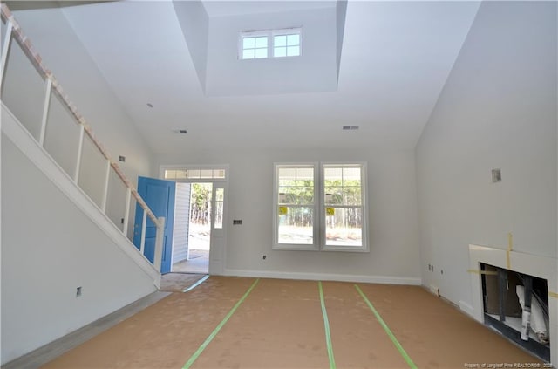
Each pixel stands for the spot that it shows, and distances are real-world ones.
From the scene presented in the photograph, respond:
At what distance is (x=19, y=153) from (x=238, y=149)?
3808 millimetres

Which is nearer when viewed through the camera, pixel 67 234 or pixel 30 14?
pixel 67 234

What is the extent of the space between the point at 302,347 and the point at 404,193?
3.81 metres

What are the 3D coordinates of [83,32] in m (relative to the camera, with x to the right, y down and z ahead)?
(-2.96, -2.30, 3.76)

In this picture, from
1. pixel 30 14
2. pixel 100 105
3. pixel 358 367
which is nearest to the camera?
pixel 358 367

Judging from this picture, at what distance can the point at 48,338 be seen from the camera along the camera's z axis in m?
2.36

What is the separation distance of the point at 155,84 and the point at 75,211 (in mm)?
2593

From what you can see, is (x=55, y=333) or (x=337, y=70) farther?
(x=337, y=70)

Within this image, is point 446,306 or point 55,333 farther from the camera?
point 446,306

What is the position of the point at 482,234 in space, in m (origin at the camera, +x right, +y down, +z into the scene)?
(2.51, 0.61, 3.06)

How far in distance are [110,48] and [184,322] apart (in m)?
4.15

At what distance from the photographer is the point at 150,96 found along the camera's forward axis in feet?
14.7

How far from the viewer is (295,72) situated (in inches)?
165

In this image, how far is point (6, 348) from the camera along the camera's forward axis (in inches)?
79.0

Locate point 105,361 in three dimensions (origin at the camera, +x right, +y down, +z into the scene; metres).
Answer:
(-1.48, 1.51, 2.11)

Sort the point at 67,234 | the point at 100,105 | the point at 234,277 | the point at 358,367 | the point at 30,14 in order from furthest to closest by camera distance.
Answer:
1. the point at 234,277
2. the point at 100,105
3. the point at 30,14
4. the point at 67,234
5. the point at 358,367

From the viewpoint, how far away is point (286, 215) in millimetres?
5426

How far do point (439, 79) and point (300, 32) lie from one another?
7.77 feet

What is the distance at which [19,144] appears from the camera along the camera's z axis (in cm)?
209

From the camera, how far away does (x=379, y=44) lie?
137 inches

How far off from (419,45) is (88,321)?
5.44 metres

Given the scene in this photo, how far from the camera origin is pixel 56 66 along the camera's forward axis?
11.7 feet

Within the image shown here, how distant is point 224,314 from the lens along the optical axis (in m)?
3.22
